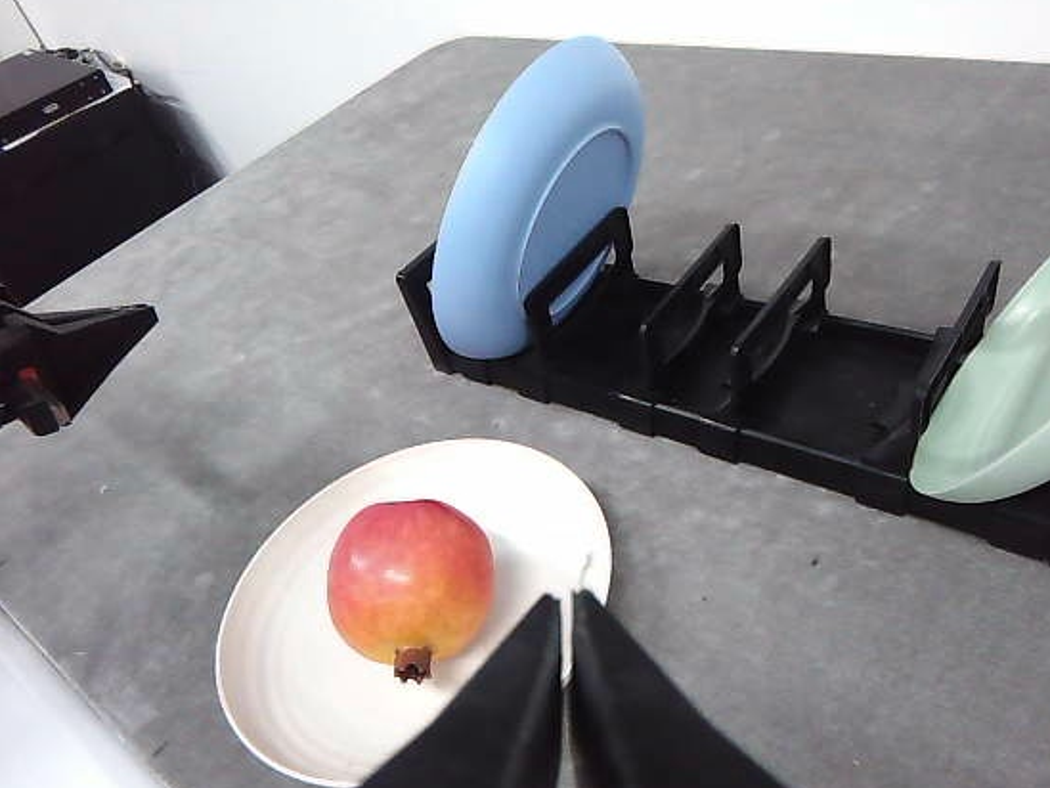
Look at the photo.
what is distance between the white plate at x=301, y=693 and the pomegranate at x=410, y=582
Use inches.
3.6

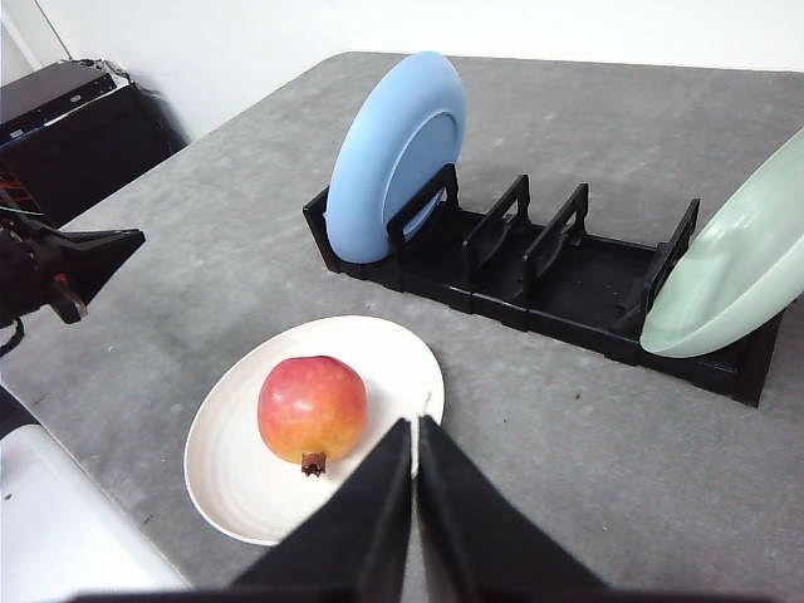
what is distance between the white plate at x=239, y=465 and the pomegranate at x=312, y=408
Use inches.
3.7

